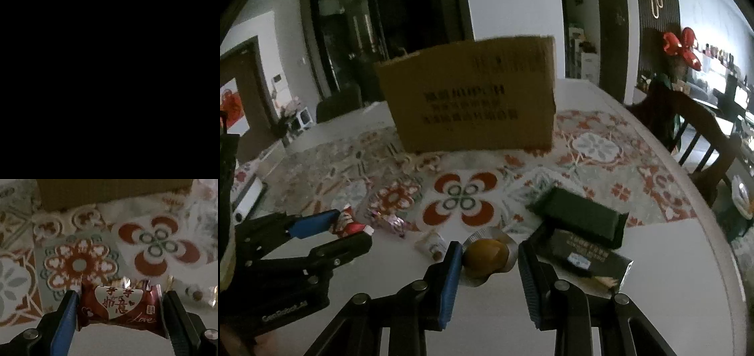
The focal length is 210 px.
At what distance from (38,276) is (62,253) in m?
0.037

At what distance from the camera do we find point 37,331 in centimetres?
8.1

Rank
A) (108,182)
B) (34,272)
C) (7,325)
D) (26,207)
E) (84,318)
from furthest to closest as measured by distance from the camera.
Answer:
(26,207), (108,182), (34,272), (7,325), (84,318)

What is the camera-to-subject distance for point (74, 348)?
158 mm

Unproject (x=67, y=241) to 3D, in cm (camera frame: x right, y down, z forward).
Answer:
(-4.8, -2.9, 23.2)

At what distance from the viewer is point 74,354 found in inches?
6.10

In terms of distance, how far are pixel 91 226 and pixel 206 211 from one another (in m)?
0.161

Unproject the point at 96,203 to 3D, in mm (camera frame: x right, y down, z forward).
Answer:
(-17, -87, 273)

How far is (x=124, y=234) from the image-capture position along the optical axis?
235 millimetres

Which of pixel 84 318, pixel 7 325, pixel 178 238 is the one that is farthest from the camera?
pixel 178 238

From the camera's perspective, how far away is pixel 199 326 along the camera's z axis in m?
0.084

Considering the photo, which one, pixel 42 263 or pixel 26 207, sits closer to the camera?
pixel 42 263

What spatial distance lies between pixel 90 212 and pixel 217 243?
0.164m

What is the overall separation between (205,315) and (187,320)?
0.096 m

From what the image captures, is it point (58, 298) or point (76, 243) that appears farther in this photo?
point (76, 243)

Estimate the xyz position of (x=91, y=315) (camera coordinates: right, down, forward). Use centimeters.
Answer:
(-1.0, 2.6, 11.2)

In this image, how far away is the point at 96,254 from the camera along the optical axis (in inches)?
8.59

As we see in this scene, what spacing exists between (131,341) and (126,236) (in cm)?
12.1

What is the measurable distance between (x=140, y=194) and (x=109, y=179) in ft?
0.183

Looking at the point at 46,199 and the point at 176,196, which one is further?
the point at 176,196

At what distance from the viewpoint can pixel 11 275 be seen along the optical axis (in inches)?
8.06

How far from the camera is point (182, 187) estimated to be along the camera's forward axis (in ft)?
0.946

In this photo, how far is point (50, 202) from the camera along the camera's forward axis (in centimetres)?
25.1
